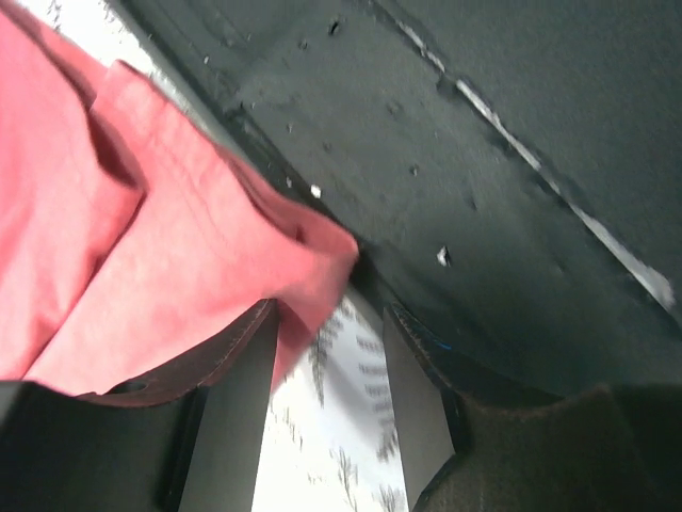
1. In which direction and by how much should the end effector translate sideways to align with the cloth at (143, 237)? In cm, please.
7.4 left
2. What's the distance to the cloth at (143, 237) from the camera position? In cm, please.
16.6
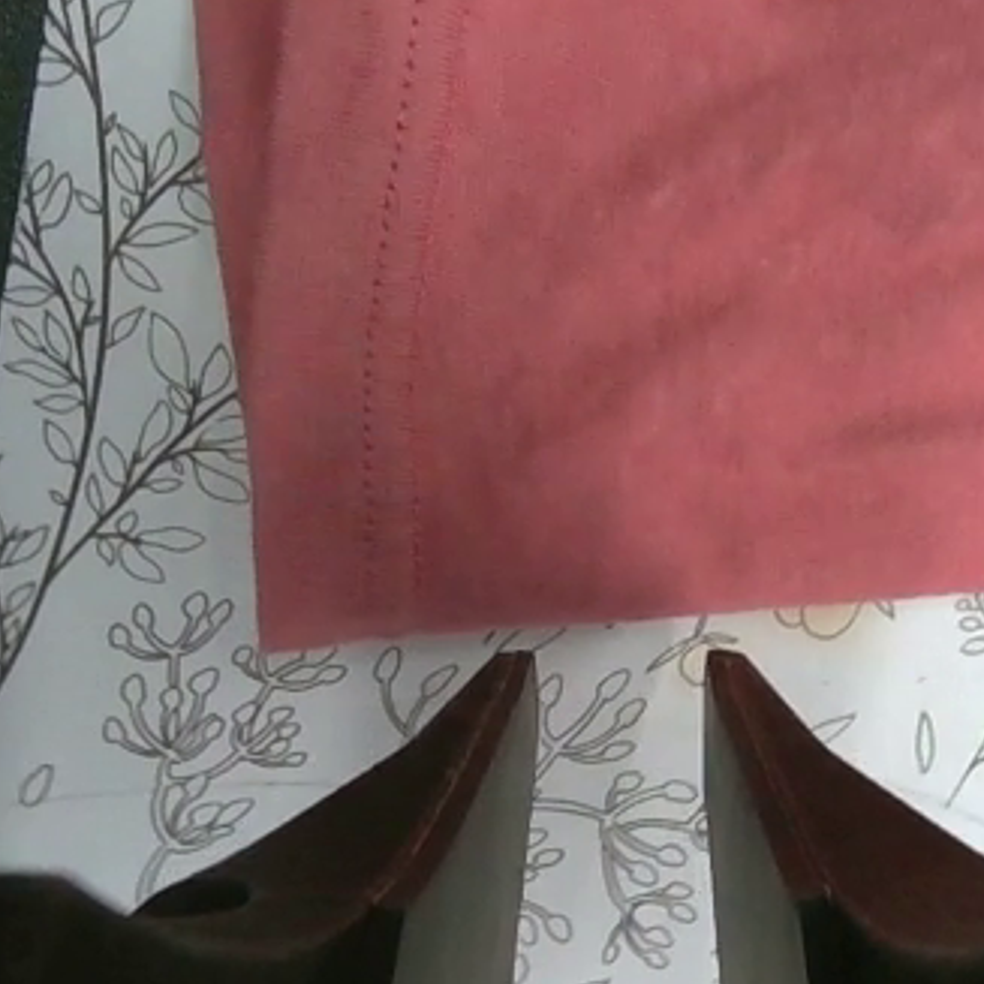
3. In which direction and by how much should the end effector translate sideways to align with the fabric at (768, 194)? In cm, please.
1.9 right
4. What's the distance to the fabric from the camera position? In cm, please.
15.0
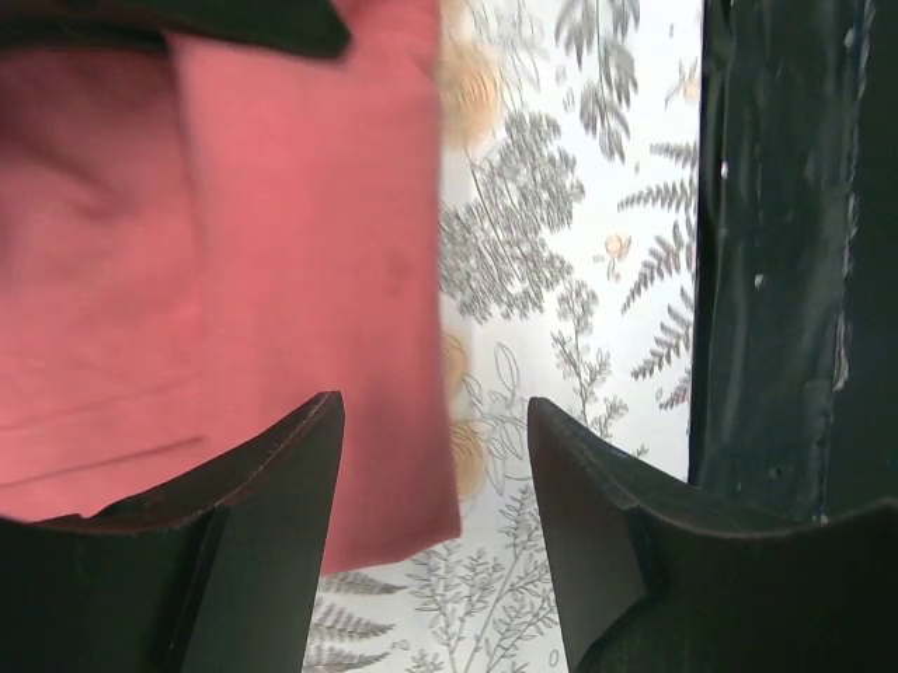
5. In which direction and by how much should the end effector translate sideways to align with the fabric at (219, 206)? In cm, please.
7.0 left
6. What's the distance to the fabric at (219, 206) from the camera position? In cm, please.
17.8
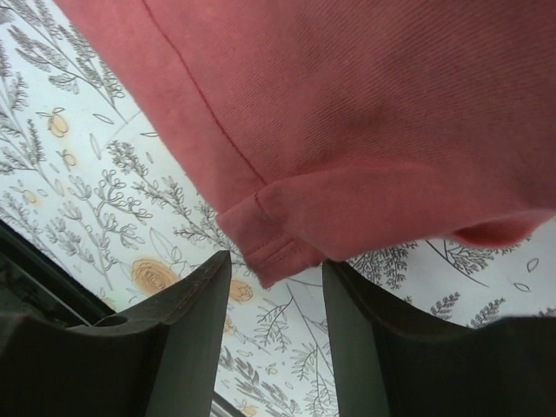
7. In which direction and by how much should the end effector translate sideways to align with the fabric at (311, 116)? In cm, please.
1.0 right
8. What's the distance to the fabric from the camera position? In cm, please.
9.0
